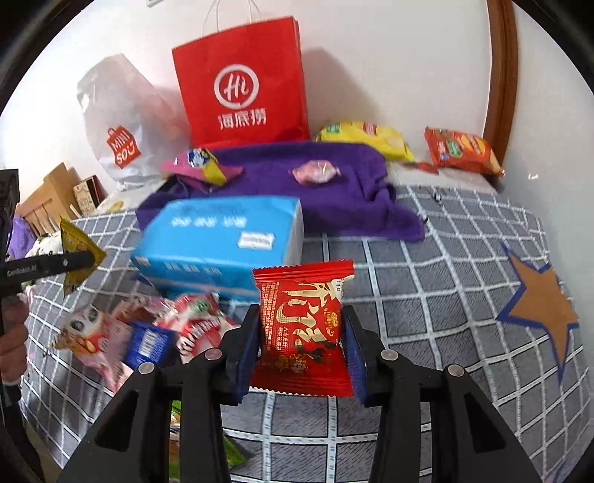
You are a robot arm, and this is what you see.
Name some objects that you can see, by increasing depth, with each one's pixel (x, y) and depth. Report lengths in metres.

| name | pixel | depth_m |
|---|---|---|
| blue snack packet | [152, 344] | 0.142 |
| red and white candy packet | [201, 325] | 0.160 |
| blue box | [214, 245] | 0.169 |
| purple towel | [359, 201] | 0.271 |
| red paper bag | [244, 85] | 0.304 |
| pink candy packet | [318, 172] | 0.305 |
| yellow snack bag | [387, 140] | 0.371 |

